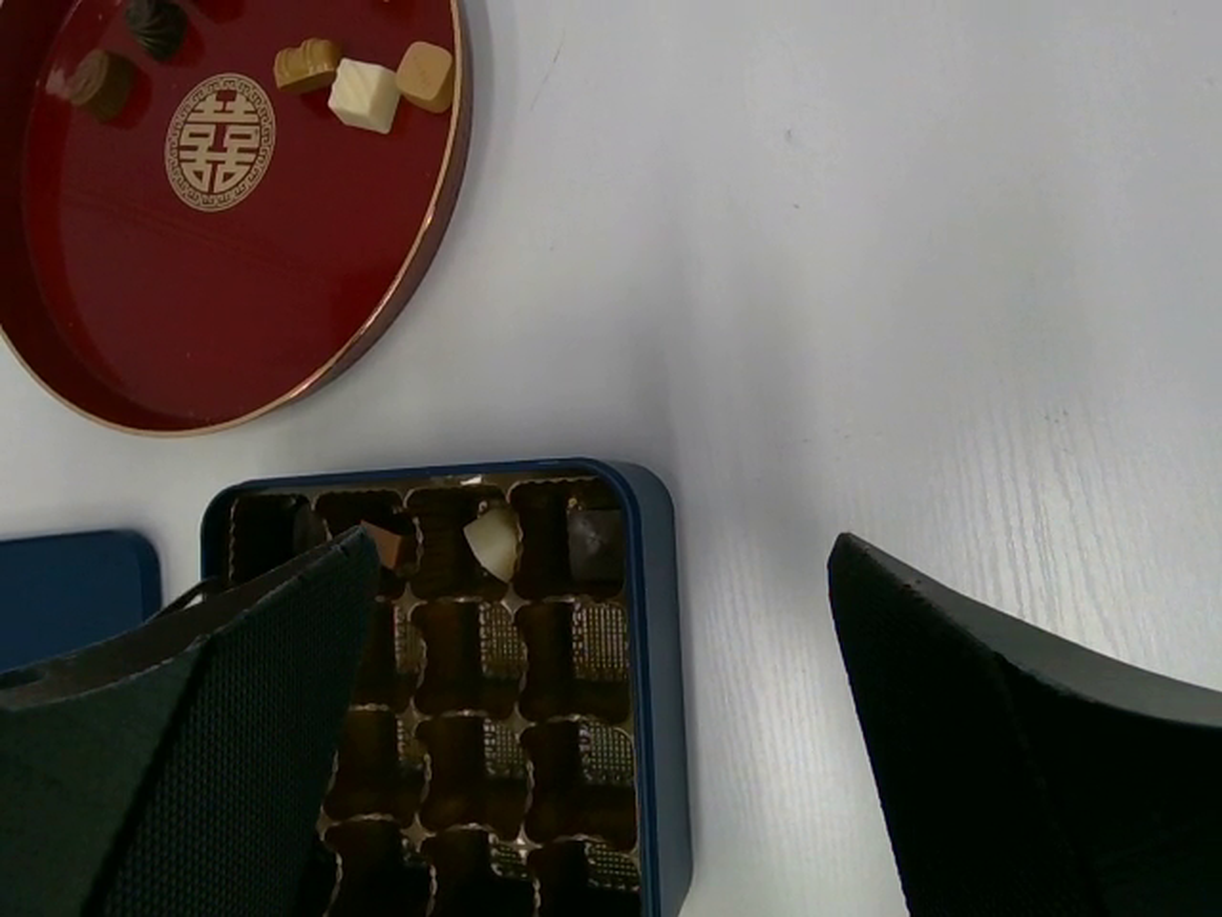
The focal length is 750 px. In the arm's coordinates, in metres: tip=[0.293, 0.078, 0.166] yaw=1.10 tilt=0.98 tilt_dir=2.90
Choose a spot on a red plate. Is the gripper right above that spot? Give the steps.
Red plate: at (176, 304)
Where the gripper would land: (733, 531)
Gap right in the picture ≈ -0.281 m
Gap up in the picture ≈ 0.112 m
Picture right, in the arm's axes = (cos(yaw), sin(yaw)) = (cos(1.10), sin(1.10)) = (0.454, 0.891)
Picture up, in the arm's axes = (-sin(yaw), cos(yaw)) = (-0.891, 0.454)
Move = gap right · picture right + gap up · picture up = -0.281 · (0.454, 0.891) + 0.112 · (-0.891, 0.454) = (-0.227, -0.200) m
New position = tip + move = (0.293, 0.078) + (-0.227, -0.200) = (0.066, -0.122) m
Length of the move = √((-0.227)² + (-0.200)²) = 0.303 m
Lined up (within 0.02 m)? 0.303 ≥ 0.02, so no
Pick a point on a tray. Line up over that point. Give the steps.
Tray: at (510, 778)
Where the gripper would land: (733, 531)
Gap right in the picture ≈ -0.092 m
Gap up in the picture ≈ -0.104 m
Picture right, in the arm's axes = (cos(yaw), sin(yaw)) = (cos(1.10), sin(1.10)) = (0.454, 0.891)
Picture up, in the arm's axes = (-sin(yaw), cos(yaw)) = (-0.891, 0.454)
Move = gap right · picture right + gap up · picture up = -0.092 · (0.454, 0.891) + (-0.104) · (-0.891, 0.454) = (0.051, -0.129) m
New position = tip + move = (0.293, 0.078) + (0.051, -0.129) = (0.344, -0.051) m
Length of the move = √(0.051² + (-0.129)²) = 0.139 m
Lined up before the move (within 0.02 m)? 0.139 ≥ 0.02, so no
